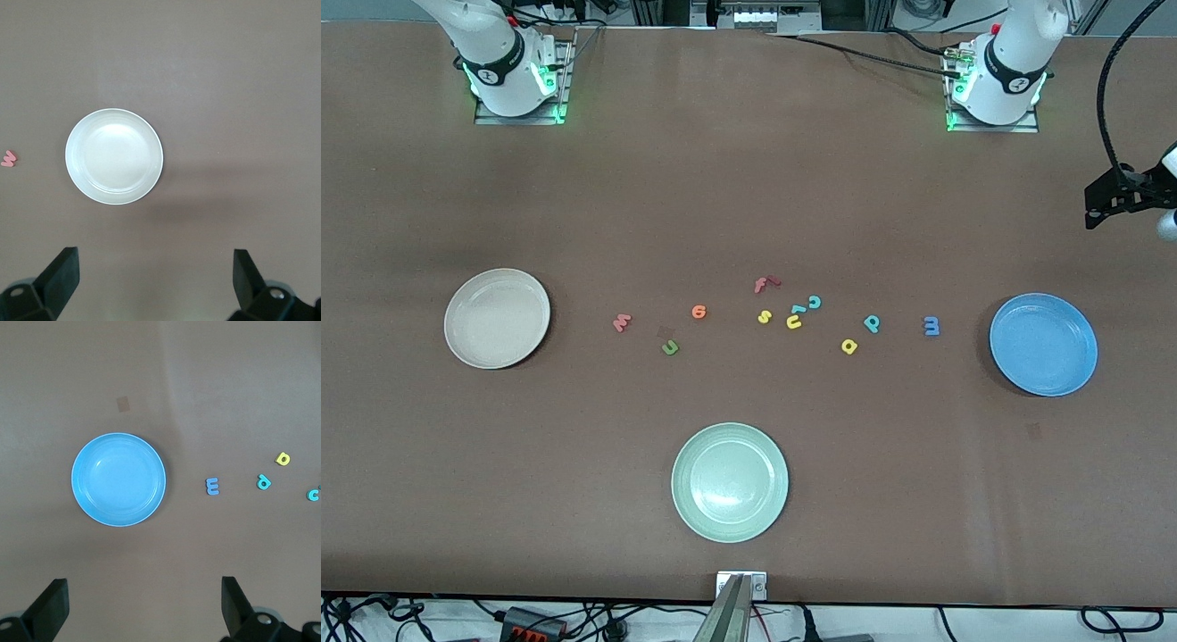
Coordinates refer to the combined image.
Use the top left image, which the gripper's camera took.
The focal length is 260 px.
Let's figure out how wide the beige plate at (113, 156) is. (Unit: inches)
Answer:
7.9 inches
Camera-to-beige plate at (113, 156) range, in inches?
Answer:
21.9 inches
